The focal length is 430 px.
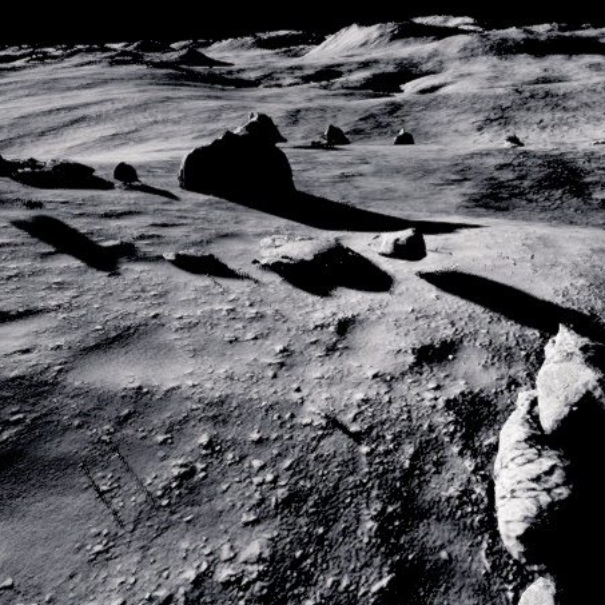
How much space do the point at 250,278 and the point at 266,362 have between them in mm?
2241

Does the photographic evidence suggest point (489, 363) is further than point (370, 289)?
No

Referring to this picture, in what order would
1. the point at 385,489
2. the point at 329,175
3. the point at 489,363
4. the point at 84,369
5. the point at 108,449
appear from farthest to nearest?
1. the point at 329,175
2. the point at 489,363
3. the point at 84,369
4. the point at 108,449
5. the point at 385,489

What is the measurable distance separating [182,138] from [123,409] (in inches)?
2592

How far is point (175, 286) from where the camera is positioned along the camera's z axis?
5421mm

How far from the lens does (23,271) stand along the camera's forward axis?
17.4 ft

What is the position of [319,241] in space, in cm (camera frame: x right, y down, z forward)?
(29, -101, 691)

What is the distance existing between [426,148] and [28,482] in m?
27.5

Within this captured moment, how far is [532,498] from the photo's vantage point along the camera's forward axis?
2.12 metres

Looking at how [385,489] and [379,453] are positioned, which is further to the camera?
[379,453]

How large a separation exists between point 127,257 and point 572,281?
6.46 m

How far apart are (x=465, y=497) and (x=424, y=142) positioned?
61.6m

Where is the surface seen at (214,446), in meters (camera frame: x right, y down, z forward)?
(-0.60, 0.98, 3.06)

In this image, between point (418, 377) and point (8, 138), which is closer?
point (418, 377)

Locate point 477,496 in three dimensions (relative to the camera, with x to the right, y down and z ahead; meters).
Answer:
(1.12, 1.22, 2.73)

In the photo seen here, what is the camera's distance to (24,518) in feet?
8.41

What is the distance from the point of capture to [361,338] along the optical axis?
4.45 meters

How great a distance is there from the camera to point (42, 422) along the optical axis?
10.2ft

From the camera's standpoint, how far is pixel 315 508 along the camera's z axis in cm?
270

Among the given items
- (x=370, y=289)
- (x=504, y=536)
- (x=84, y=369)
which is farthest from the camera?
(x=370, y=289)

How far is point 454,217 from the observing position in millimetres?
11875

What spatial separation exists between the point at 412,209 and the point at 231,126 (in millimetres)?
62891

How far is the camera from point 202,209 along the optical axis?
9.79 m
